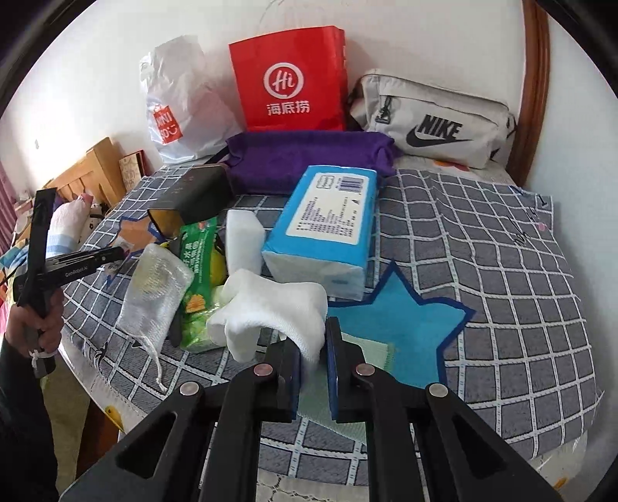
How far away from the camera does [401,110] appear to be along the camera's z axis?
1.226ft

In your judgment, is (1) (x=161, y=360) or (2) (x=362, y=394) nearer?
(2) (x=362, y=394)

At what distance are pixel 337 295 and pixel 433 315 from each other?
95 mm

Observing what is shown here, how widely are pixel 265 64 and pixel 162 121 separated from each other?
0.872 ft

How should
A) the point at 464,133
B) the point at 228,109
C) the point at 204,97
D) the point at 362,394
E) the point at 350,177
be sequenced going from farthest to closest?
the point at 228,109, the point at 204,97, the point at 464,133, the point at 350,177, the point at 362,394

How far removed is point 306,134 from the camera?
45.7 centimetres

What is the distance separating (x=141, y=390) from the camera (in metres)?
0.165

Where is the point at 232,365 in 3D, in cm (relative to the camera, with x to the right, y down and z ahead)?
(-7.3, 9.2, 19.1)

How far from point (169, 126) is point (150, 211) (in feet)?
0.956

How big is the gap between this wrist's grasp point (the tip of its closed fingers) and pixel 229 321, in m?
0.049

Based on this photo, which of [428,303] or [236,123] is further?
[236,123]

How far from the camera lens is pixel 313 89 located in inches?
15.33

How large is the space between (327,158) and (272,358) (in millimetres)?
406

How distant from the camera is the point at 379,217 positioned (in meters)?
0.298

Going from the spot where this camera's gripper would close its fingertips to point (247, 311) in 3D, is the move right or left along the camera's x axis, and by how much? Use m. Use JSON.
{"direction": "left", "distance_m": 0.038}

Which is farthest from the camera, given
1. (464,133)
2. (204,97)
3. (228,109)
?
(228,109)

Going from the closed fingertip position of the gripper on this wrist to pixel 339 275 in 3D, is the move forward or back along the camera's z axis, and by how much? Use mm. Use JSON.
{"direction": "forward", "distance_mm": 71}

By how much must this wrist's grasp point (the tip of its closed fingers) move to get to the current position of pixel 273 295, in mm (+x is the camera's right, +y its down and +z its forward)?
(-24, -18, 6)

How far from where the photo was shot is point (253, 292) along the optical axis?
13.7 centimetres

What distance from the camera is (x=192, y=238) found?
0.251 metres

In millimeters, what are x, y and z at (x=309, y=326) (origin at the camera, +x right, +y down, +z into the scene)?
(-2, 29, 107)

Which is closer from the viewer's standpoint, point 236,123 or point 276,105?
point 276,105

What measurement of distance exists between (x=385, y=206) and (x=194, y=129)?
445 millimetres

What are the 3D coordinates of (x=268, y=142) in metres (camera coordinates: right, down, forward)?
(-0.102, -0.271, 0.480)

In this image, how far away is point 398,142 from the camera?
0.418 m

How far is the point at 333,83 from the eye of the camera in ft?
1.223

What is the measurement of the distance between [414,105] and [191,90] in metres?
0.460
